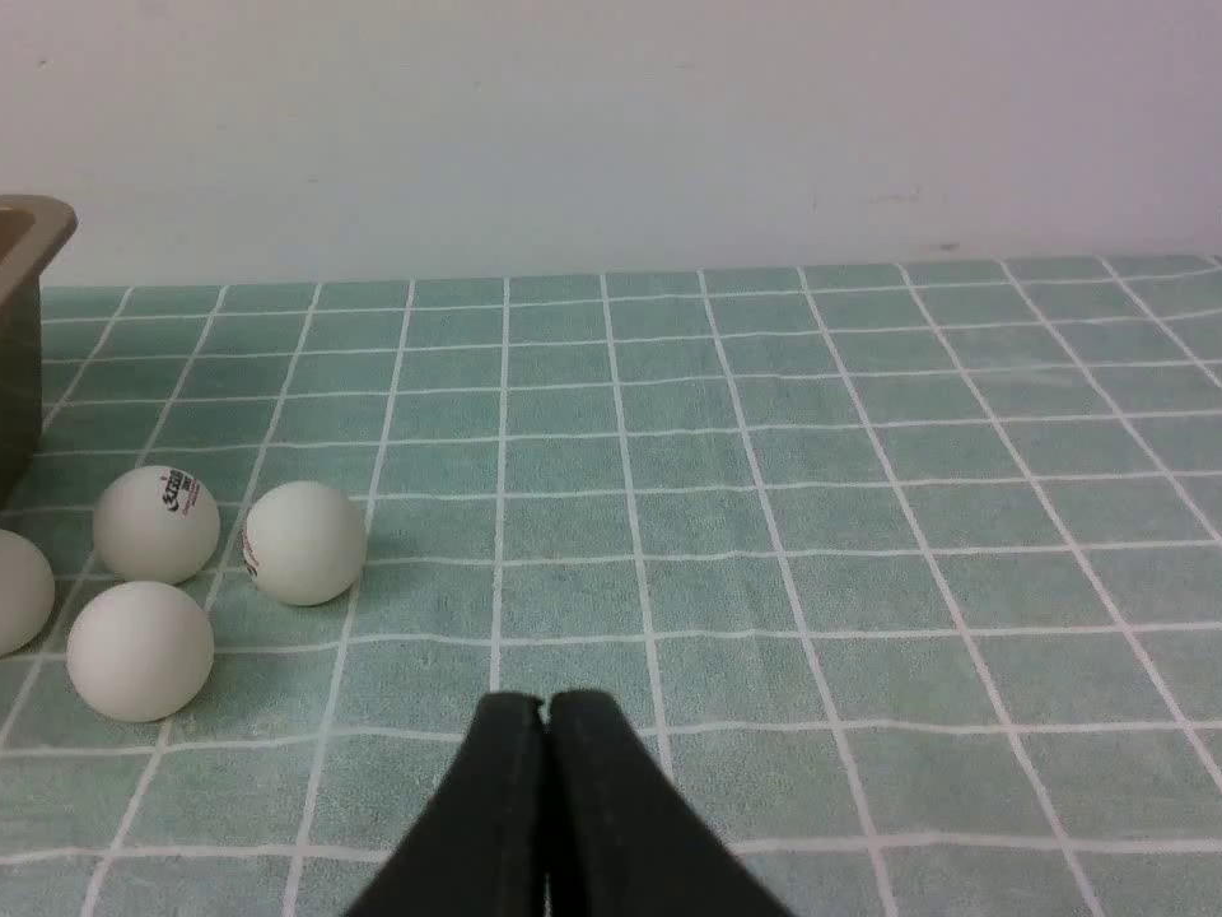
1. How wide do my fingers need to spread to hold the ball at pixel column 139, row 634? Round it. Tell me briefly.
4 centimeters
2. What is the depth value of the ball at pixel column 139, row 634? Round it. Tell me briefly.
Approximately 32 centimeters.
